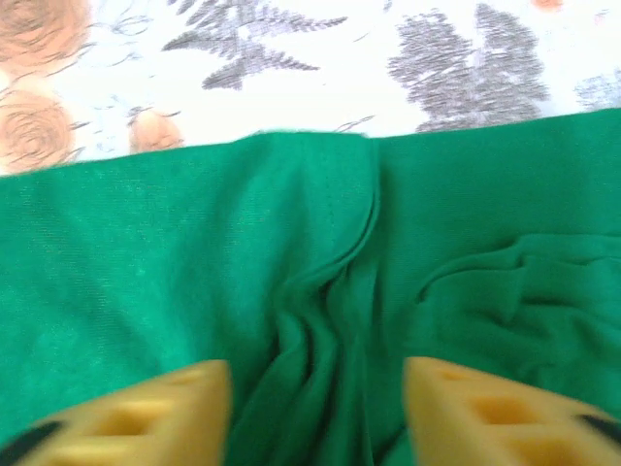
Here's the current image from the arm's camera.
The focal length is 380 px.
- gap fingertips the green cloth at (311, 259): 47mm.
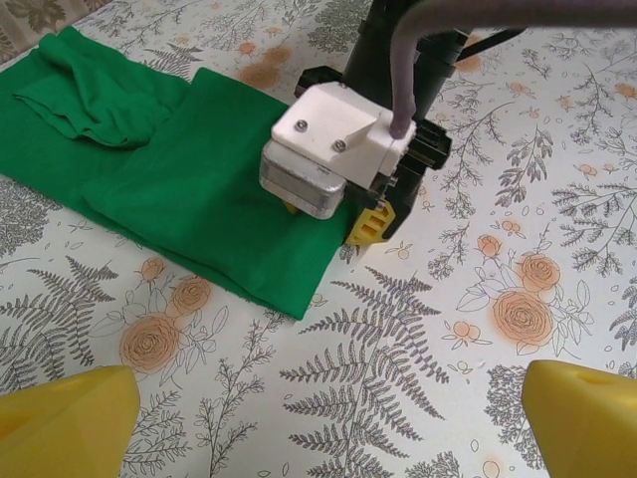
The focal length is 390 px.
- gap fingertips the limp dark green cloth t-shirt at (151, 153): 308mm.
